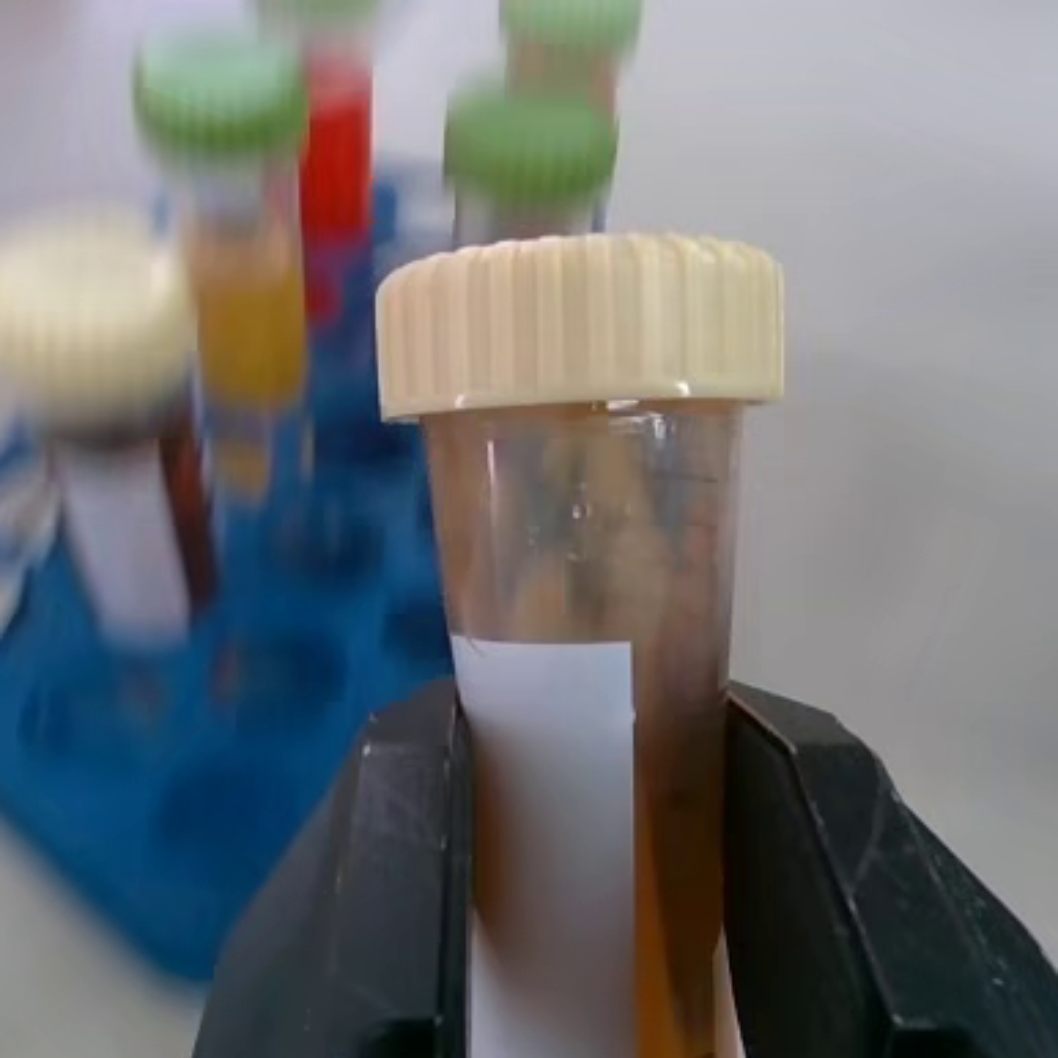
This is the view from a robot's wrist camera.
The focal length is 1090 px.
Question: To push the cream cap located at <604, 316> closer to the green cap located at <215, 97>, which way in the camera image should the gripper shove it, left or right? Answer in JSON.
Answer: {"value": "left"}

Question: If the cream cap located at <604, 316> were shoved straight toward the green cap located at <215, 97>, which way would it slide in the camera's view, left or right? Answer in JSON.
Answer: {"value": "left"}

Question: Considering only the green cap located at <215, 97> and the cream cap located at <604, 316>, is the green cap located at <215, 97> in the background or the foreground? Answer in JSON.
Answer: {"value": "the background"}

